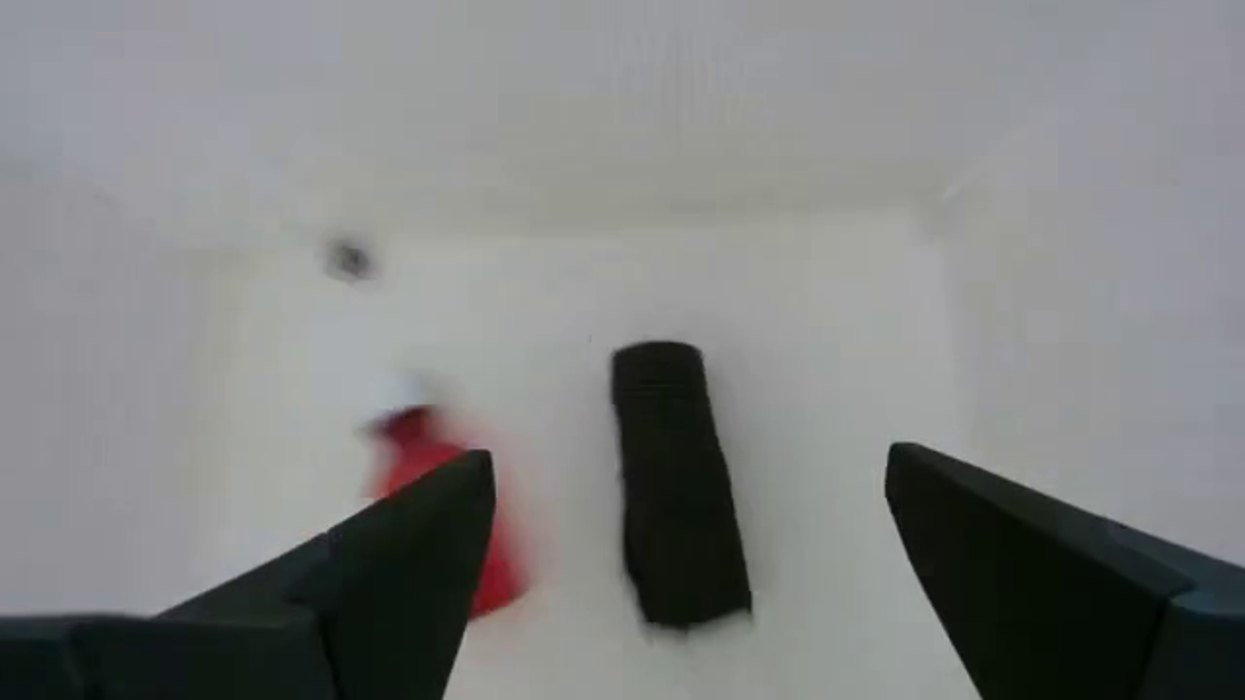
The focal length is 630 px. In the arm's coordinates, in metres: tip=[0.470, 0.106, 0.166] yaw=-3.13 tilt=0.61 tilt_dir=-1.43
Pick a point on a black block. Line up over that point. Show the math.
Black block: pixel (679, 512)
Where the gripper would land: (689, 495)
Offset right in the image ≈ -0.003 m
Offset up in the image ≈ -0.006 m
Image right, in the arm's axes = (cos(yaw), sin(yaw)) = (cos(-3.13), sin(-3.13)) = (-1.000, -0.012)
Image up, in the arm's axes = (-sin(yaw), cos(yaw)) = (0.012, -1.000)
Move = offset right × image right + offset up × image up = -0.003 × (-1.000, -0.012) + (-0.006) × (0.012, -1.000) = (0.003, 0.006) m
Target = tip + move = (0.470, 0.106) + (0.003, 0.006) = (0.473, 0.112) m
Length of the move = √(0.003² + 0.006²) = 0.007 m
Lined up already (within 0.02 m)? 0.007 < 0.02, so yes
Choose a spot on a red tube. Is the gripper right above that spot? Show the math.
Red tube: pixel (415, 455)
Where the gripper would land: (689, 495)
Offset right in the image ≈ -0.121 m
Offset up in the image ≈ 0.020 m
Image right, in the arm's axes = (cos(yaw), sin(yaw)) = (cos(-3.13), sin(-3.13)) = (-1.000, -0.012)
Image up, in the arm's axes = (-sin(yaw), cos(yaw)) = (0.012, -1.000)
Move = offset right × image right + offset up × image up = -0.121 × (-1.000, -0.012) + 0.020 × (0.012, -1.000) = (0.121, -0.019) m
Target = tip + move = (0.470, 0.106) + (0.121, -0.019) = (0.591, 0.087) m
Length of the move = √(0.121² + (-0.019)²) = 0.122 m
Lined up (within 0.02 m)? 0.122 ≥ 0.02, so no
